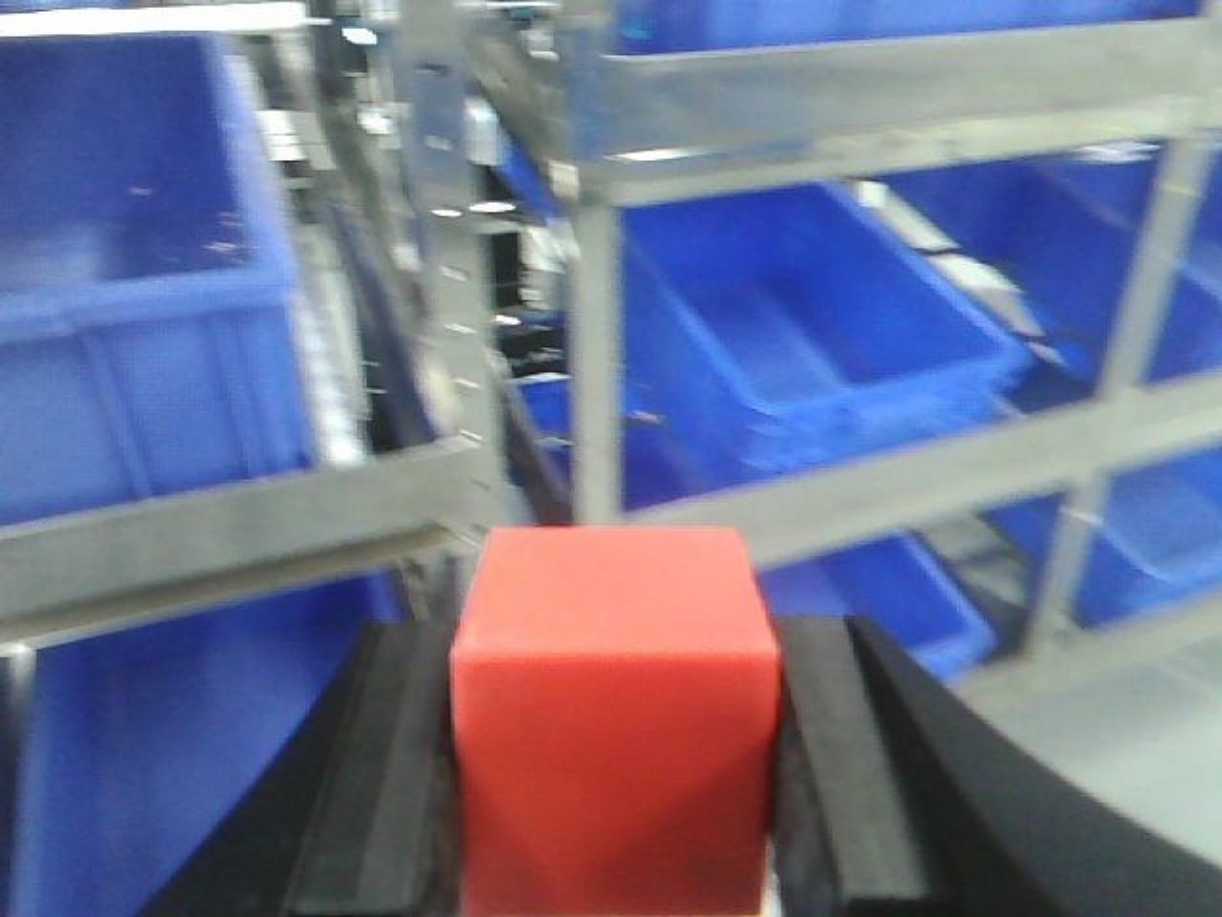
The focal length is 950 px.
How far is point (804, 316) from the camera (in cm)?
131.0
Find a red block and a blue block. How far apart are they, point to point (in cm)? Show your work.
Red block: pixel (617, 669), depth ≈ 9.1 cm
Blue block: pixel (149, 371), depth ≈ 57.9 cm
Offset across the image ≈ 28.3 cm
Depth offset = 57.9 − 9.1 = 48.8 cm
Distance = √(offset across the image² + depth offset²) = √(28.3² + 48.8²) = 56.4 cm
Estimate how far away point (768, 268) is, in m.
1.348
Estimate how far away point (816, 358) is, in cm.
122.4
